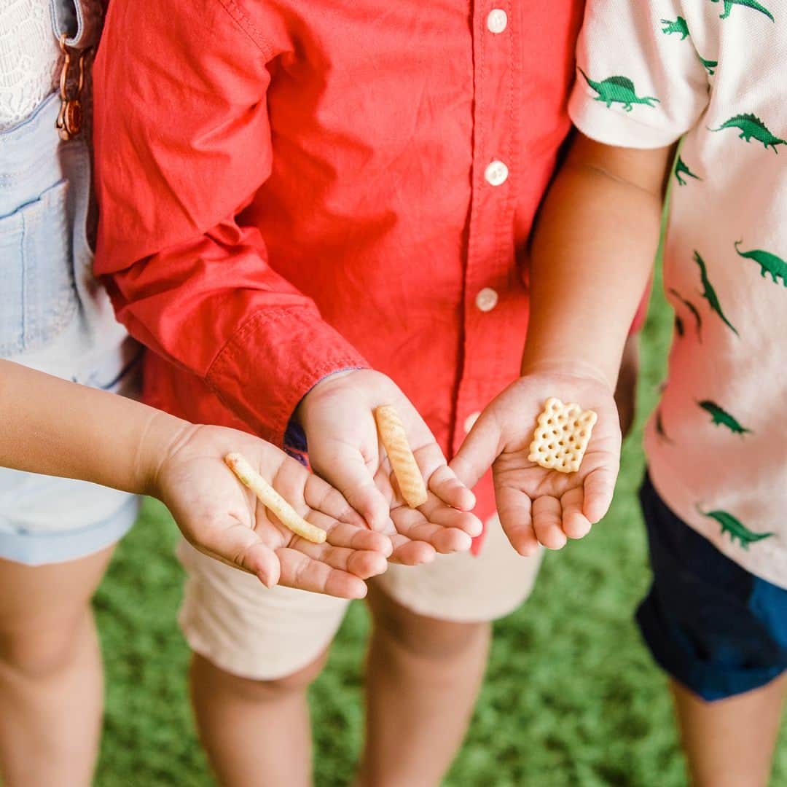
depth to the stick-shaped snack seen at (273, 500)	781 millimetres
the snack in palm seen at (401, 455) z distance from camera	795 millimetres
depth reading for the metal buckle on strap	837 millimetres
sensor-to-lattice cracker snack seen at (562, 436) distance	798 millimetres
